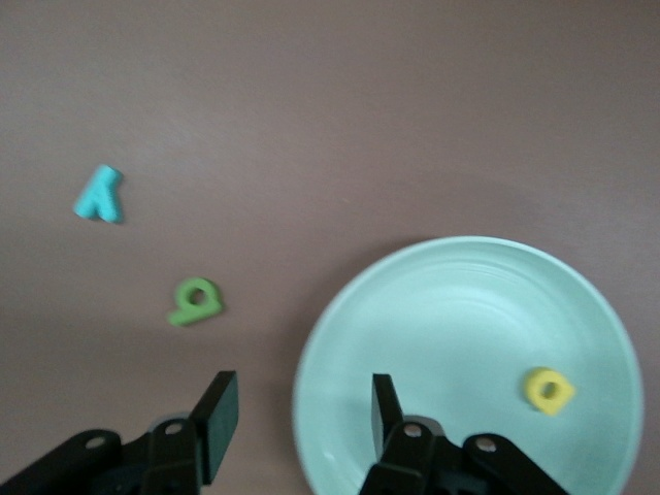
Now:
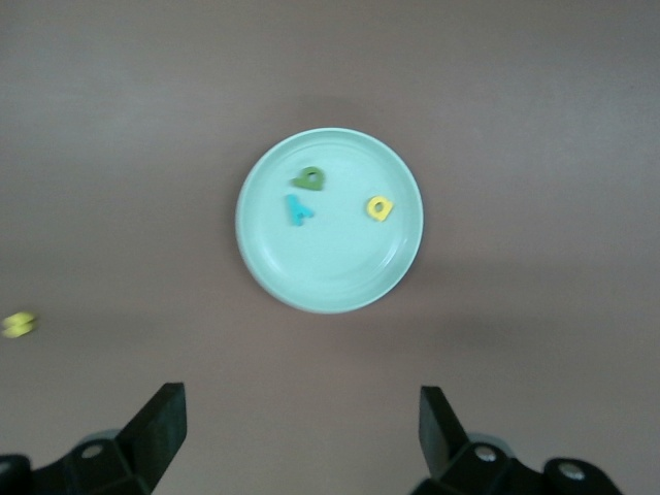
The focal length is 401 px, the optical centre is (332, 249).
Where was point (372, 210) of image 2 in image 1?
[536, 394]
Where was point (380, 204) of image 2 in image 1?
[551, 386]
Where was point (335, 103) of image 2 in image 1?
[499, 197]
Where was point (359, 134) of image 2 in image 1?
[548, 260]
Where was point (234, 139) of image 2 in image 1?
[317, 225]
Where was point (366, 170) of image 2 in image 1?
[537, 320]
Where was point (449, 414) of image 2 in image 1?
on the gripper
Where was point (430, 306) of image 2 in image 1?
out of view
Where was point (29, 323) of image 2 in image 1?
out of view
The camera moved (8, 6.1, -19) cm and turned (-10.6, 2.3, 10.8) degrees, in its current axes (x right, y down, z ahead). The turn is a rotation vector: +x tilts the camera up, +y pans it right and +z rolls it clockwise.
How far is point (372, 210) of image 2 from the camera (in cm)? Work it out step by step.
Match in image 1: (536, 394)
Lens distortion: small
Corrected for the turn = (536, 394) rotated by (10.6, -2.3, -10.8) degrees = (524, 277)
Shift in x = 524 - 372 = 152 px
Pixels from centre = 524 - 332 = 192 px
Depth = (focal length × move right - pixels from centre × move ahead) / shift = (401 × 8 - 192 × (-19)) / 152 = (3208 - (-3648)) / 152 = 6856 / 152 = 45.1 cm
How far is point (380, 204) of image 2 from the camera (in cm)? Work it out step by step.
Match in image 1: (551, 386)
Lens distortion: small
Corrected for the turn = (551, 386) rotated by (10.6, -2.3, -10.8) degrees = (537, 267)
Shift in x = 537 - 380 = 157 px
Pixels from centre = 537 - 332 = 205 px
Depth = (focal length × move right - pixels from centre × move ahead) / shift = (401 × 8 - 205 × (-19)) / 157 = (3208 - (-3895)) / 157 = 7103 / 157 = 45.2 cm
